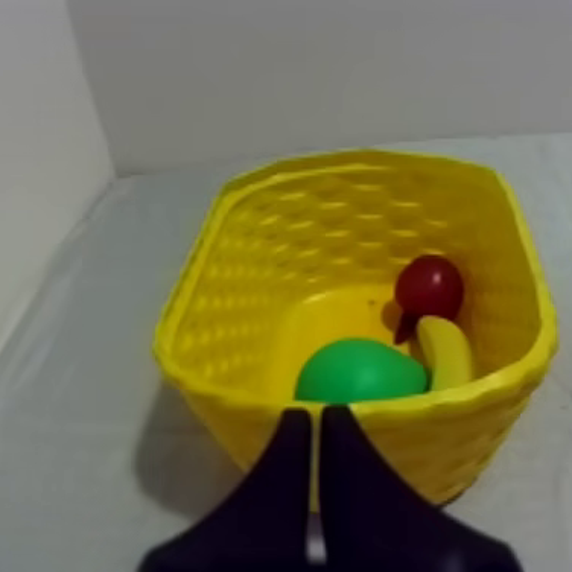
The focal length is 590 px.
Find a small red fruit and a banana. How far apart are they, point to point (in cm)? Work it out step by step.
Small red fruit: at (428, 285), depth ≈ 39.0 cm
Banana: at (449, 353), depth ≈ 33.7 cm
Difference in the image plane ≈ 4.1 cm
Depth difference = 39.0 - 33.7 = 5.3 cm
Straight-line distance = sqrt(difference in the image plane^2 + depth difference^2) = sqrt(4.1^2 + 5.3^2) = 6.7 cm
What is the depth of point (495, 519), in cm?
28.3
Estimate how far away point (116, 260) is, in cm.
56.7
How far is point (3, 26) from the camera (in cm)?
48.5
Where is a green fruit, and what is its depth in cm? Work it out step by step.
Pixel: (356, 373)
Edges: (299, 376), (418, 362)
Size in pixels = sqrt((418 - 299)^2 + (376 - 362)^2) = 120 px
Actual size ≈ 6.8 cm
Distance = focal length * actual size / size in pixels = 590 * 6.8 / 120 = 33.4 cm
